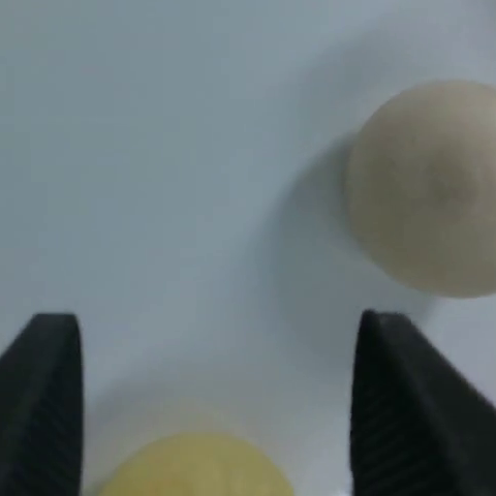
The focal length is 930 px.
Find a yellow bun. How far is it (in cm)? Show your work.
Pixel: (191, 463)
Edge pixels: (121, 465), (275, 465)
Apparent span = 275 - 121 = 154 px
True span ≈ 3.6 cm
Depth = focal length × true span / apparent span = 930 × 3.6 / 154 = 21.7 cm
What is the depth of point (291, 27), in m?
0.242
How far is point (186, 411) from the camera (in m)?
0.238
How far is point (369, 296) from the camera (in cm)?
24.8
